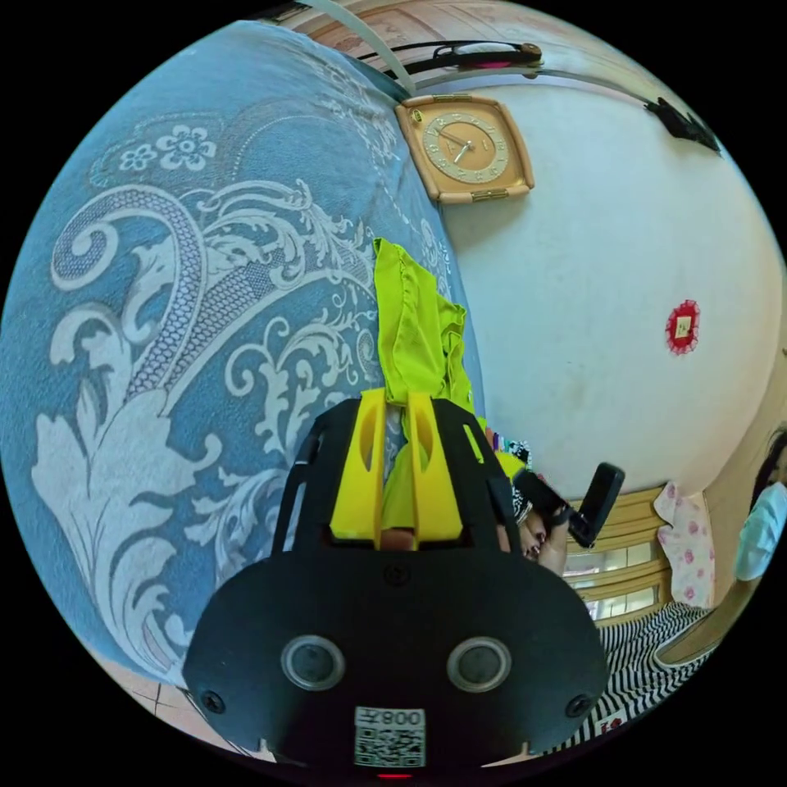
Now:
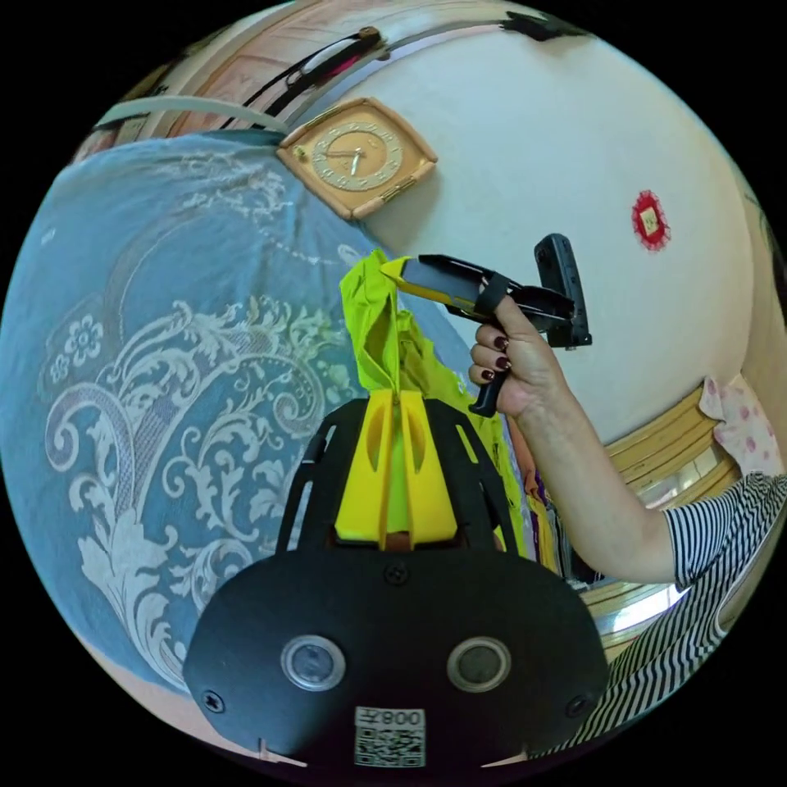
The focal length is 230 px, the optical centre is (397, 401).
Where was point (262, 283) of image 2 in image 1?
[370, 215]
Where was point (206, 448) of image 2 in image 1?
[290, 349]
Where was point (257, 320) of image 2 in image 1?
[360, 247]
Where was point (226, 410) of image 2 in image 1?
[320, 319]
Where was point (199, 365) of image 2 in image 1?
[307, 255]
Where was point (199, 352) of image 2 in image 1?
[310, 242]
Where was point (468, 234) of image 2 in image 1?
[527, 263]
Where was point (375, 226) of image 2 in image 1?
[450, 217]
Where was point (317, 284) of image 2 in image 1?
[406, 245]
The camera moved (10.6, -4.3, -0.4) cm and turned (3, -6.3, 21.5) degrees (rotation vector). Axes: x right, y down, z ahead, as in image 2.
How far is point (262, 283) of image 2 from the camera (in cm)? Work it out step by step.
In image 1: (370, 215)
Lens distortion: too large to triangulate
Depth ≈ 28.8 cm
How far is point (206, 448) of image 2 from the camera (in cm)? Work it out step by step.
In image 1: (290, 349)
Lens distortion: too large to triangulate
Depth ≈ 16.0 cm
